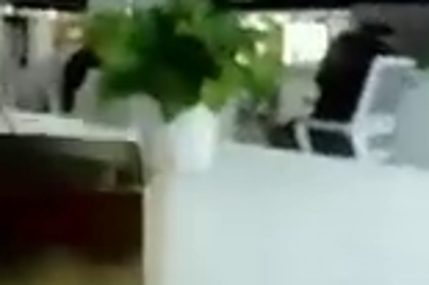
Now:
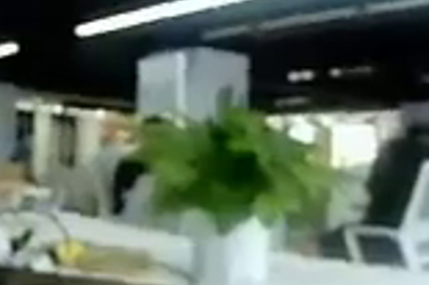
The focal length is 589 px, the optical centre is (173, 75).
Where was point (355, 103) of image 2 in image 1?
[307, 2]
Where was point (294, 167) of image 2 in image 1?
[242, 54]
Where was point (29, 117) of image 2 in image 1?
out of view
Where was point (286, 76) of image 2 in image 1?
out of view
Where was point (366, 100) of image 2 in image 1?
out of view
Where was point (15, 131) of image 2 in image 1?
out of view
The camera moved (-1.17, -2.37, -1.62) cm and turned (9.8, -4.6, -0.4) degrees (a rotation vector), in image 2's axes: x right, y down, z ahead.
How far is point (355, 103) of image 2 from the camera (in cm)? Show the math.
Same point in image 1: (307, 2)
Lens distortion: too large to triangulate
Depth ≈ 540.2 cm
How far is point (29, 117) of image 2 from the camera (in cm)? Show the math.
Same point in image 1: out of view, so can't triangulate
Depth ≈ 533.9 cm
